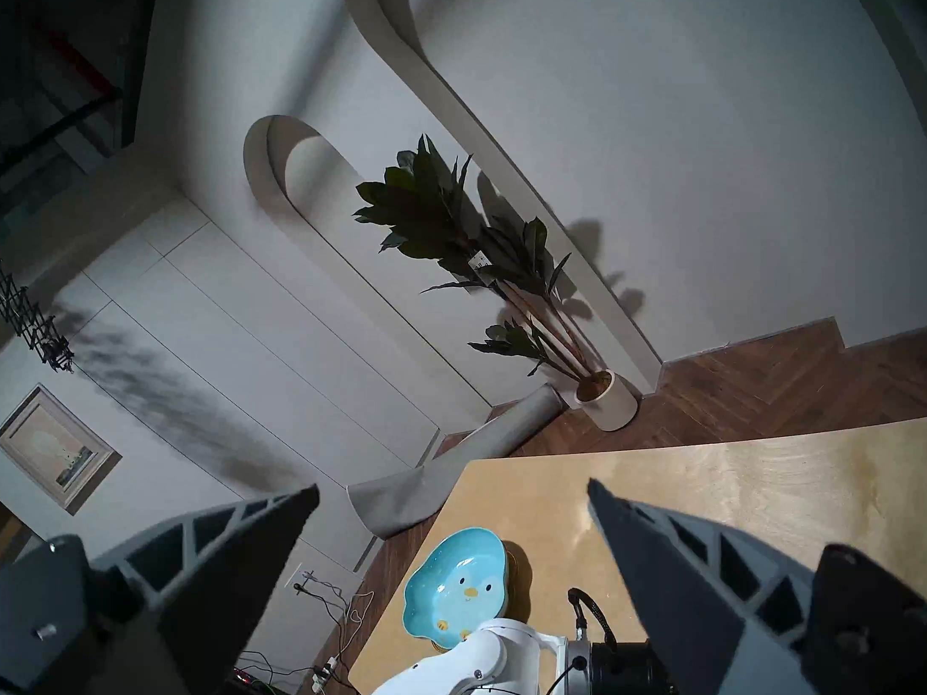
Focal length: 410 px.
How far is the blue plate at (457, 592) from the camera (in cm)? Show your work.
Actual size ~ 22.6 cm
Edges: (403, 623), (505, 555)
Apparent size = sqrt((505 - 403)**2 + (623 - 555)**2) = 123 px
Distance = focal length * actual size / apparent size = 410 * 22.6 / 123 = 75.3 cm
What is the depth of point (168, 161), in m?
2.251
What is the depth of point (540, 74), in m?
1.307
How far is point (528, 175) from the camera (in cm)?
161.5
